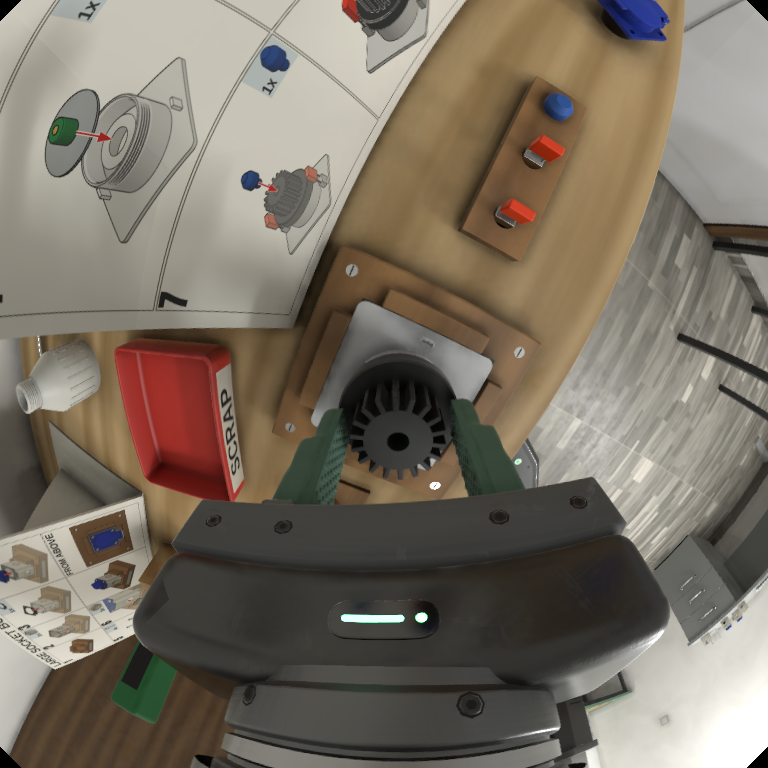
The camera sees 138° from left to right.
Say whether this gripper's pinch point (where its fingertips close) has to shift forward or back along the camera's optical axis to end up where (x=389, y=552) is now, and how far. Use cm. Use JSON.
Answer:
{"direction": "back", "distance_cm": 10.3}

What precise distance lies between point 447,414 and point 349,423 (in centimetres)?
5.2

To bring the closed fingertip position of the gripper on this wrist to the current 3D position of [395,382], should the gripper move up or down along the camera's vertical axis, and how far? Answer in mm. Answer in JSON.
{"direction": "up", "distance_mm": 20}

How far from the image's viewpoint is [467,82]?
0.443 feet

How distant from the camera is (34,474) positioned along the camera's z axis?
28.8cm

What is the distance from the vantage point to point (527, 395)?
213mm

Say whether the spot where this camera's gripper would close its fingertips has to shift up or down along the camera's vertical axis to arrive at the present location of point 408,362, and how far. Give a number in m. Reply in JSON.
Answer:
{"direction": "up", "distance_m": 0.030}

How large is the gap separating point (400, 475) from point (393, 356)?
2.33 inches

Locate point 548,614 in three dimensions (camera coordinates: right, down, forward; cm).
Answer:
(2.8, 3.9, 3.9)

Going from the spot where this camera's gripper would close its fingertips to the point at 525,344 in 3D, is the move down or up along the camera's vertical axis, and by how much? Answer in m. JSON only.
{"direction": "up", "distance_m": 0.044}

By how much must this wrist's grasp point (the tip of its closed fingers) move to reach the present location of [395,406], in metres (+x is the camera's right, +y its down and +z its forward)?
(-0.002, -0.009, -0.025)

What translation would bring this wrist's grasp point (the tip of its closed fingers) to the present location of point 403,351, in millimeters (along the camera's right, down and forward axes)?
(4, -38, 18)

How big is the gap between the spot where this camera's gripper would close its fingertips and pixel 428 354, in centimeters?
4.6

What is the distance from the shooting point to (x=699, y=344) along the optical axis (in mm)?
773

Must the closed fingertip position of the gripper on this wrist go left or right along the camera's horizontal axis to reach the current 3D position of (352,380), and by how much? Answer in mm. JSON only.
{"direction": "left", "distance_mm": 23}

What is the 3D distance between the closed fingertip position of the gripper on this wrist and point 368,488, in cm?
11.0

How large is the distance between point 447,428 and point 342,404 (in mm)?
57

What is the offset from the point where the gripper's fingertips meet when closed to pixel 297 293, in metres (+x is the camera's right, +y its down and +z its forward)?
(-0.060, -0.074, 0.021)

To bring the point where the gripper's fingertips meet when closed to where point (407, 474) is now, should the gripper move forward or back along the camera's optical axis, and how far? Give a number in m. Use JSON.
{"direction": "forward", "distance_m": 0.050}

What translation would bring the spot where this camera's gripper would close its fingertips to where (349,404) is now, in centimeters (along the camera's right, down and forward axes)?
(-2.5, -0.9, 0.1)
